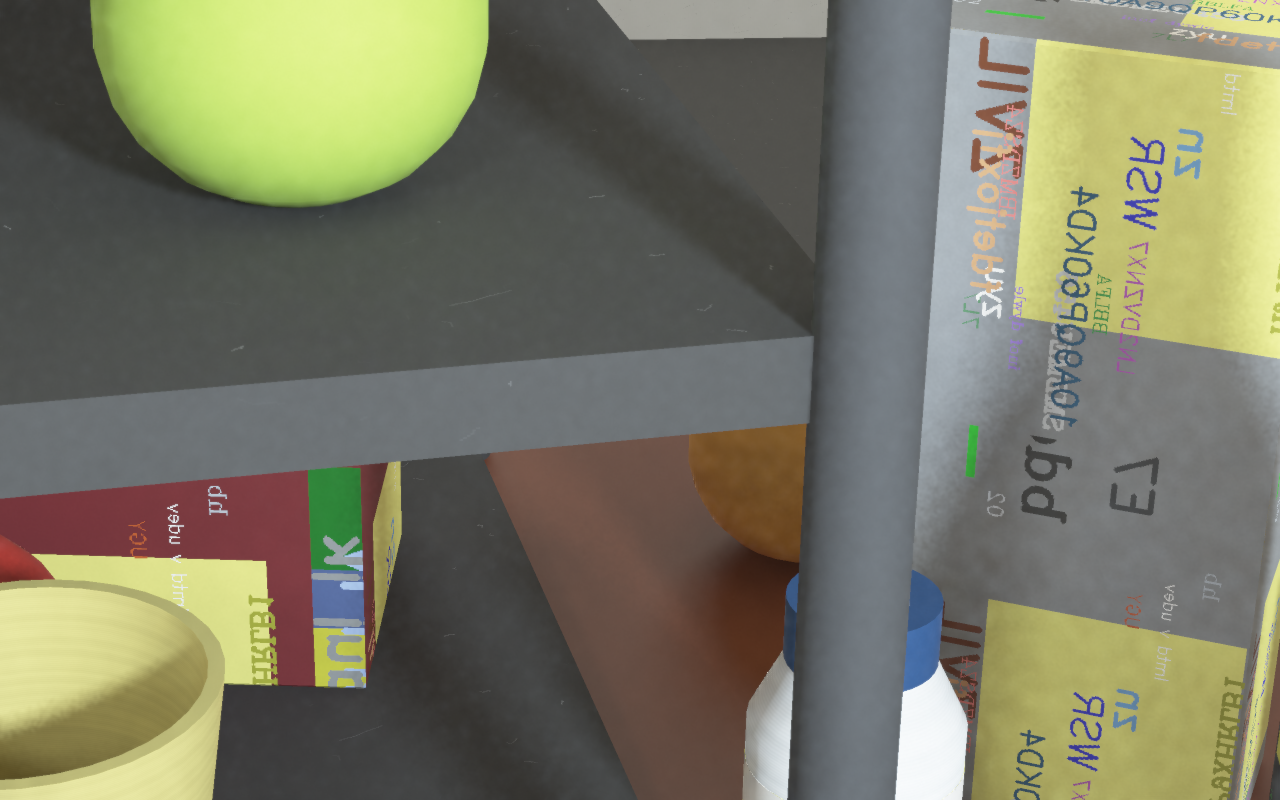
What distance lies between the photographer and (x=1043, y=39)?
50.3cm

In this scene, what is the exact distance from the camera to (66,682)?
500 millimetres

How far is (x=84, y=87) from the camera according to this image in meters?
0.493

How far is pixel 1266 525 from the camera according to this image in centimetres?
52.5

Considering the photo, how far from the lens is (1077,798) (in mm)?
565

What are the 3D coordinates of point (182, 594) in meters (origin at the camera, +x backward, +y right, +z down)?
(-0.607, -0.104, 0.044)

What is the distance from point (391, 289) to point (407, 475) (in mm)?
312

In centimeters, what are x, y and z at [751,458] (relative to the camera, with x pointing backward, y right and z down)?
(-67.6, 2.8, 1.5)

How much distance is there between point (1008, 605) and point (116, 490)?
19.9 cm

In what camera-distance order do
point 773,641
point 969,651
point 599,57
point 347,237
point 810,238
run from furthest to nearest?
point 810,238 > point 773,641 > point 969,651 > point 599,57 > point 347,237

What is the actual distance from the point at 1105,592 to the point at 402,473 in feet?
0.776

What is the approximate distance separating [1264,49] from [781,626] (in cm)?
22.9

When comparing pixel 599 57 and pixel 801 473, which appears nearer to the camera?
pixel 599 57

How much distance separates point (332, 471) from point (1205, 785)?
20.0cm

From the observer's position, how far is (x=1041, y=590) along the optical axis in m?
0.548

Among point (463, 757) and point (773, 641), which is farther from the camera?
point (773, 641)

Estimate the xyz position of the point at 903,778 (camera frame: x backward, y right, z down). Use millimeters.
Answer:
(-504, 50, 71)

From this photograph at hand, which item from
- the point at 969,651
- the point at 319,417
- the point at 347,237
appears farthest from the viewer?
the point at 969,651

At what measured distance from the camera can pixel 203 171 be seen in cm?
42.0

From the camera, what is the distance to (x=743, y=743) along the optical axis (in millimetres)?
626

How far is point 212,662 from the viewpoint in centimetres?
47.1

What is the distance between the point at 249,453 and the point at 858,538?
0.302ft
